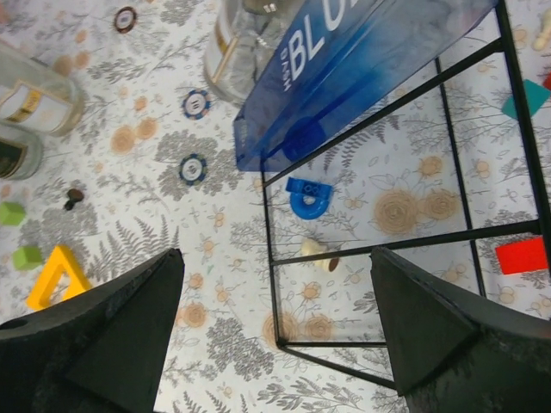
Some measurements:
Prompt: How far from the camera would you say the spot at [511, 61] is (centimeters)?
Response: Approximately 16 centimeters.

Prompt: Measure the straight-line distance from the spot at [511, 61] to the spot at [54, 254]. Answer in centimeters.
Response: Roughly 54 centimeters.

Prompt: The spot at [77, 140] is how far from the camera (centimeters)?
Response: It's roughly 54 centimeters from the lens.

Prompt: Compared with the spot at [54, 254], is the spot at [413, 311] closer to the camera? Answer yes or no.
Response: yes

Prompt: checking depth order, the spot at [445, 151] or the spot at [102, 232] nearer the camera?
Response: The spot at [445, 151] is closest.

